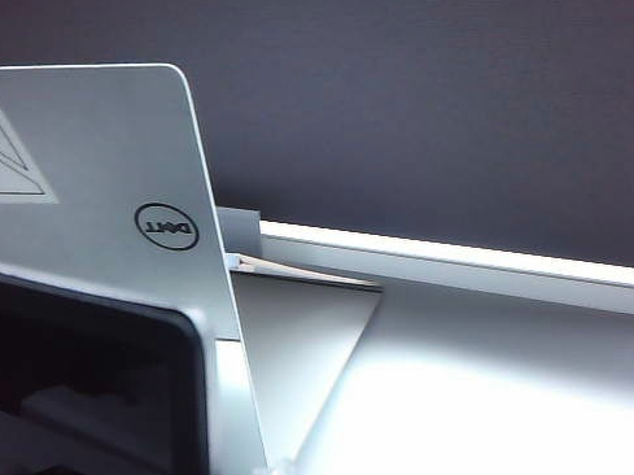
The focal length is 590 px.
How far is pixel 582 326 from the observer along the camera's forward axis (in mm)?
418

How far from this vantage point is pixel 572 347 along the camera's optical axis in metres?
0.402

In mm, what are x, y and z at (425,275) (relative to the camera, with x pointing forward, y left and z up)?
(493, -91, -32)

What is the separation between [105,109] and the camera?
0.669ft

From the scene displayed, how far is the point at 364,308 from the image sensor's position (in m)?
0.455

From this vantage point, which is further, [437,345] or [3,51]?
[3,51]

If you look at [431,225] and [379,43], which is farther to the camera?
[431,225]

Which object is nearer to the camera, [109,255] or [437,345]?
[109,255]

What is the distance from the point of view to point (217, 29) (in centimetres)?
44.2

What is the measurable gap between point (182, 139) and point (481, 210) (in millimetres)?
289

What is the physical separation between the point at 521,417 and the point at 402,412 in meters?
0.070

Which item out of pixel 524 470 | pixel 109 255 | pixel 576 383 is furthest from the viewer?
pixel 576 383

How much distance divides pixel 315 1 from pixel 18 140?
24.3 centimetres

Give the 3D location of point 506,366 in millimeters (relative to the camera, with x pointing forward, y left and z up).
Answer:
(392, -126, -86)

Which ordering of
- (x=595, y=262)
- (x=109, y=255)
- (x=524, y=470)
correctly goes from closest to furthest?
1. (x=109, y=255)
2. (x=524, y=470)
3. (x=595, y=262)

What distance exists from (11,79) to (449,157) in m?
0.293

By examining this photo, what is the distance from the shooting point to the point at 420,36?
15.22 inches

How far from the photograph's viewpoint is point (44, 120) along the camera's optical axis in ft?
0.703

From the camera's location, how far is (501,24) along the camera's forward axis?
0.364 meters

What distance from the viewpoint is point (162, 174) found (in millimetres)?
210

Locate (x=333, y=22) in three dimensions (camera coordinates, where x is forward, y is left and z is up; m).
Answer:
(0.404, -0.011, 0.145)

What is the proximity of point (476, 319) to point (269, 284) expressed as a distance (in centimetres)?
16.9

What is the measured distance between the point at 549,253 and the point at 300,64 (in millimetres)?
228
